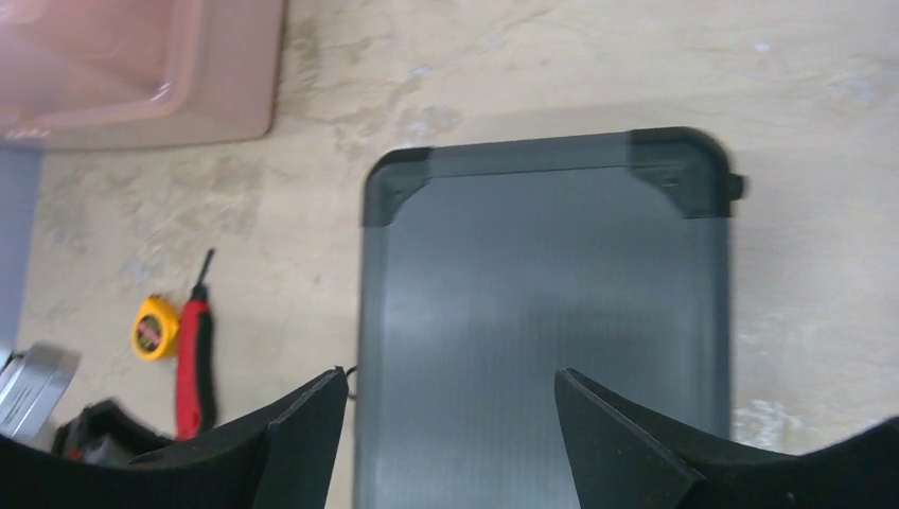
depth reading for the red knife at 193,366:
453mm
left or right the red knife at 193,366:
left
